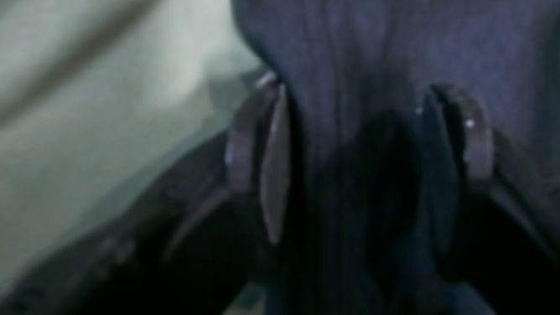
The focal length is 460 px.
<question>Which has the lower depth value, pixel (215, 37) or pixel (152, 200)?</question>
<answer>Pixel (152, 200).</answer>
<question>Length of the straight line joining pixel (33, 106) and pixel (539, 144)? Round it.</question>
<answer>Approximately 14 cm.</answer>
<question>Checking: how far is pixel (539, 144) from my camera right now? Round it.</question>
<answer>Approximately 13 cm.</answer>
